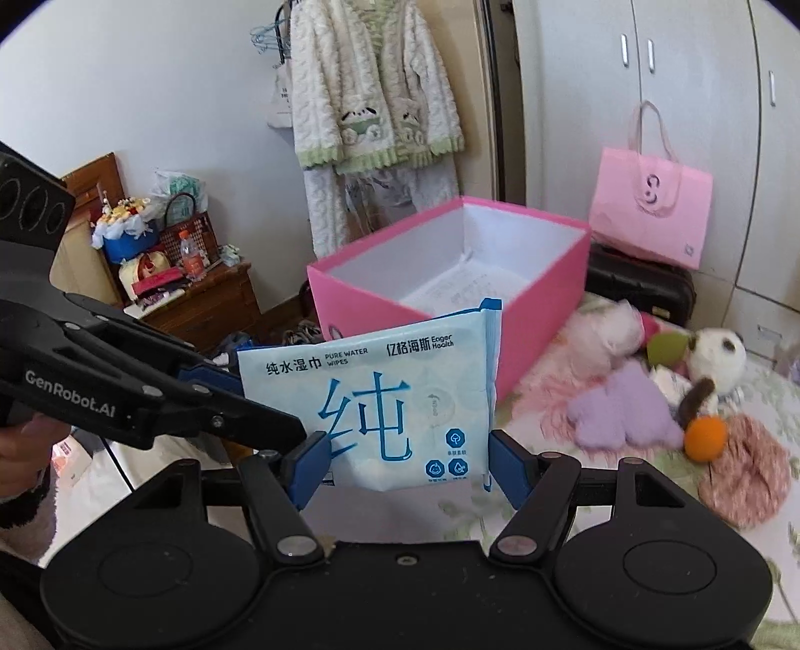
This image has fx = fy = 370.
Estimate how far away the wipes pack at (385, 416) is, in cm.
14.8
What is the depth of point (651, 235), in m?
0.739
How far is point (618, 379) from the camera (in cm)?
30.3
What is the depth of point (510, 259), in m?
0.517
